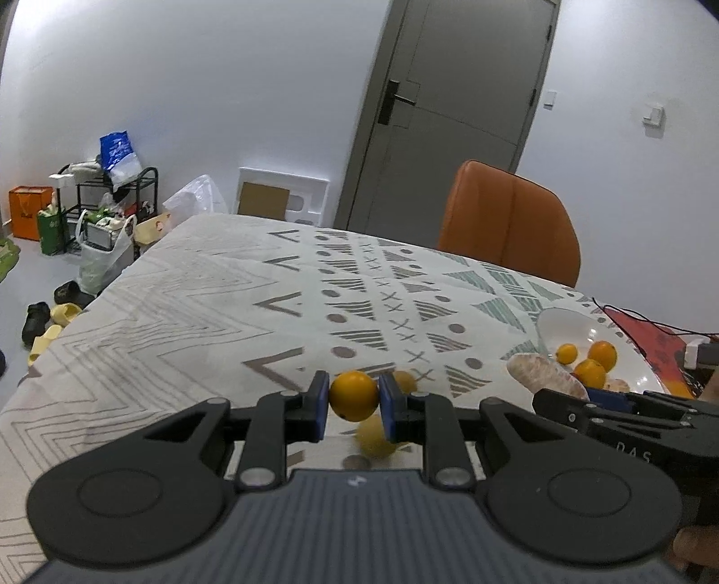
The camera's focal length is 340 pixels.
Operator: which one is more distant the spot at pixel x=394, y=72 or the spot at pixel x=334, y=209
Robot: the spot at pixel x=334, y=209
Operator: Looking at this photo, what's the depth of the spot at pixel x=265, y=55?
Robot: approx. 1.24 m
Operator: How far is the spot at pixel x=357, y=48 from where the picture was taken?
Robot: approx. 1.26 m
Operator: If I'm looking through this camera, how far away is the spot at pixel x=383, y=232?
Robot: approx. 1.77 m
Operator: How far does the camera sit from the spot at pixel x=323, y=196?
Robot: approx. 1.63 m
